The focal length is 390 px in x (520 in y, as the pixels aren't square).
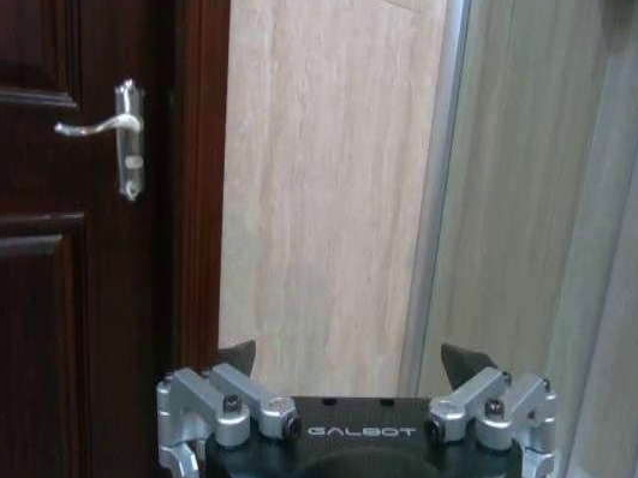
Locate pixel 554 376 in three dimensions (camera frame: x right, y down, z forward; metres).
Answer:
(0.418, 0.182, 0.683)

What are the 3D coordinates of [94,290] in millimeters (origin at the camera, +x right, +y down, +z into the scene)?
(-364, 62, 647)

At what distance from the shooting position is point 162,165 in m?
0.637

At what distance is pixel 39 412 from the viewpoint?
25.45 inches

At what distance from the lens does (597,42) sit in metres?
0.612

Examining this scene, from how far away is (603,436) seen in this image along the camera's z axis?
2.066ft

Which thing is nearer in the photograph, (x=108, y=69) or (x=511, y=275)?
(x=108, y=69)

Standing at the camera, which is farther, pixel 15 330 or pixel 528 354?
pixel 528 354

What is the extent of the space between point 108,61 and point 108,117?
61 millimetres

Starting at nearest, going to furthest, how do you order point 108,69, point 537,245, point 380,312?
1. point 108,69
2. point 537,245
3. point 380,312

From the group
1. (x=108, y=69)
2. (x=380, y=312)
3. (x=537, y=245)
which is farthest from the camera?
(x=380, y=312)

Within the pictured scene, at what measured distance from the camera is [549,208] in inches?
26.73

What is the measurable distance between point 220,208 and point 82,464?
0.427 metres

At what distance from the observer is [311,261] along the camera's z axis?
0.745 meters

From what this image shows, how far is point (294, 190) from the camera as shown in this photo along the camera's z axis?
2.286ft

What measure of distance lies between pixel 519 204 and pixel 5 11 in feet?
2.744

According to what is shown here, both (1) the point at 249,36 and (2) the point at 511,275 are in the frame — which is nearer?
(1) the point at 249,36

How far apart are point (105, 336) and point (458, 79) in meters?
0.772

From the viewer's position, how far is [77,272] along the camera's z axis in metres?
0.629

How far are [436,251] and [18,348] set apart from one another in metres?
0.772

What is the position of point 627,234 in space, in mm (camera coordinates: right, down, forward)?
(478, -5, 588)

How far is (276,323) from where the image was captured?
0.733m

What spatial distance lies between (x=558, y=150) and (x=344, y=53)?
1.300 ft
